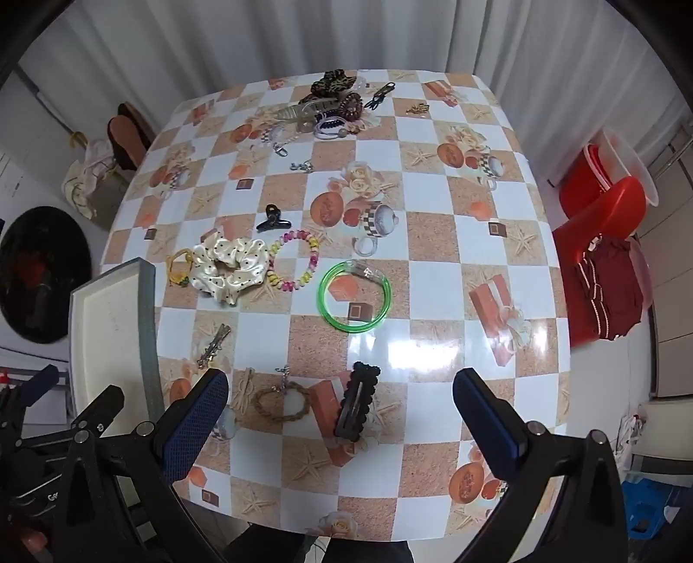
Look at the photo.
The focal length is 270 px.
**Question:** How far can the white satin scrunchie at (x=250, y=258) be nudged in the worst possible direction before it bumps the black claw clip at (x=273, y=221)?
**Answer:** Approximately 1.8 centimetres

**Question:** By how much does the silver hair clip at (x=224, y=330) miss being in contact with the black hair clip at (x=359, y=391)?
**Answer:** Approximately 14.7 centimetres

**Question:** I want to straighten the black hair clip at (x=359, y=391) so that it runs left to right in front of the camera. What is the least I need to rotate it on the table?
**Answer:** Approximately 73°

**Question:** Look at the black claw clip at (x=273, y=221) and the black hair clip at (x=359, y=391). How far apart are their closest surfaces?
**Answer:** Approximately 17.5 centimetres

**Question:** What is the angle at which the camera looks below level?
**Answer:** Approximately 71°

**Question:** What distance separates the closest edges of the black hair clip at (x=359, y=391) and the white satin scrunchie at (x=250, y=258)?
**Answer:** Approximately 13.4 centimetres

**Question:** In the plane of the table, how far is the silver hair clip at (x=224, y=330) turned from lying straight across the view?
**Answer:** Approximately 55°

